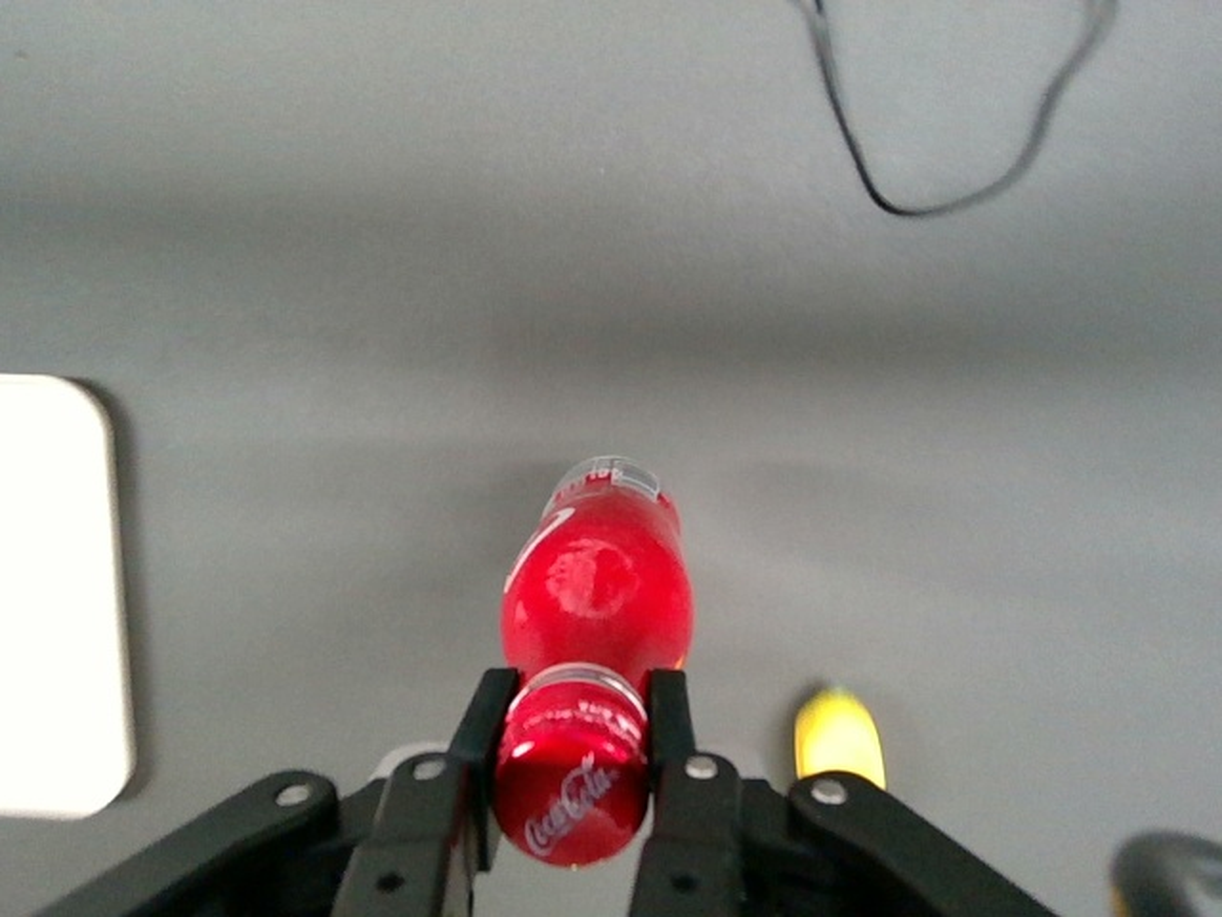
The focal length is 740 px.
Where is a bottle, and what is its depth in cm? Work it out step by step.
Position in the image: (596, 606)
Edges: (507, 658), (683, 664)
Apparent size = √((683 - 507)² + (664 - 658)²) = 176 px
Real size ≈ 4.1 cm
Depth = focal length × real size / apparent size = 740 × 4.1 / 176 = 17.2 cm
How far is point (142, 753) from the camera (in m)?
0.449
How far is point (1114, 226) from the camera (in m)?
0.381
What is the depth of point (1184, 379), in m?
0.391
